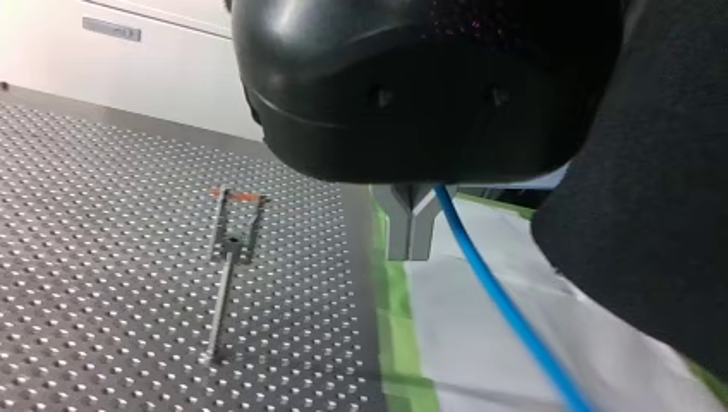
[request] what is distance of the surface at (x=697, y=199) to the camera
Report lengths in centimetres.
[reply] approx. 65.2 centimetres
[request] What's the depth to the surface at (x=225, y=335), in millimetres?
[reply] approx. 467 millimetres
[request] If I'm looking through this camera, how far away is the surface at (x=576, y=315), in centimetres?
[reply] approx. 70.8 centimetres
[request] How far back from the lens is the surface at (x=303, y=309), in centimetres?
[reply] approx. 52.5 centimetres
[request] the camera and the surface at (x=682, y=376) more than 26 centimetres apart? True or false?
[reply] true
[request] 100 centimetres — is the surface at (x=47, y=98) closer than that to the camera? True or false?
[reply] true
